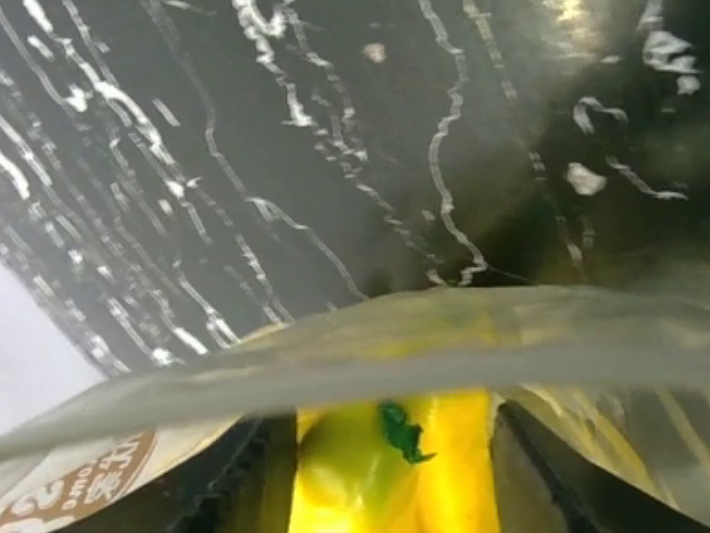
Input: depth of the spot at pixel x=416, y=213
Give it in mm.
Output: 170 mm from the camera.
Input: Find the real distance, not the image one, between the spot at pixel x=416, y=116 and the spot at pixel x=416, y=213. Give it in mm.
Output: Around 28 mm.
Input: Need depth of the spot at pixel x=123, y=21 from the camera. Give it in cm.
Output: Close to 21 cm.
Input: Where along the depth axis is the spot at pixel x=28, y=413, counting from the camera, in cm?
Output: Its depth is about 70 cm.
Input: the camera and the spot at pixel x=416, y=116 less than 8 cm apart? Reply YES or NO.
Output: NO.
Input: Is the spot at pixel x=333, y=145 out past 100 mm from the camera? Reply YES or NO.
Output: YES.
